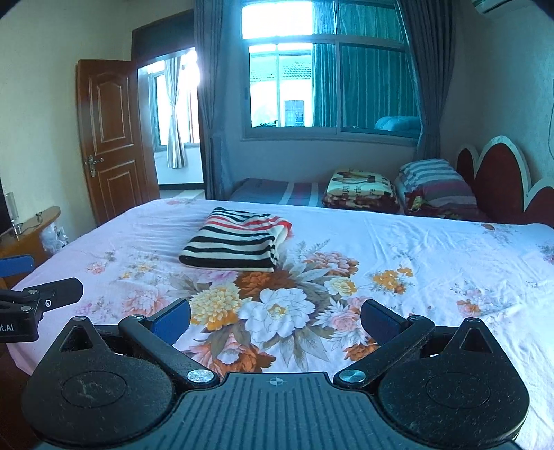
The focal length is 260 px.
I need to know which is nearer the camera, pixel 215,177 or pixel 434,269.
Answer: pixel 434,269
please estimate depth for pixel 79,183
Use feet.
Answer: 5.5
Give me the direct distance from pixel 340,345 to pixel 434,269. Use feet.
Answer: 1.0
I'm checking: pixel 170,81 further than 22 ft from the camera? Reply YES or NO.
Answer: NO.
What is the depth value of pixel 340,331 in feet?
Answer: 1.1
